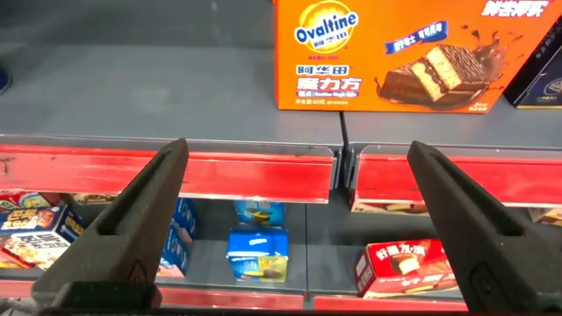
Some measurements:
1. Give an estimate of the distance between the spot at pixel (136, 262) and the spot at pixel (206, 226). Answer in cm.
about 57.7 cm
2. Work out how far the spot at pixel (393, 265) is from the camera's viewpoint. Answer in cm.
about 47.1 cm
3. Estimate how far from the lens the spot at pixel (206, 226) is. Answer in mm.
about 628 mm
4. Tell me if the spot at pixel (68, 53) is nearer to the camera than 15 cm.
no
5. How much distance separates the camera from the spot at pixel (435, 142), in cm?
about 22.8 cm
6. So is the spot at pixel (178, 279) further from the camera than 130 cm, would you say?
no
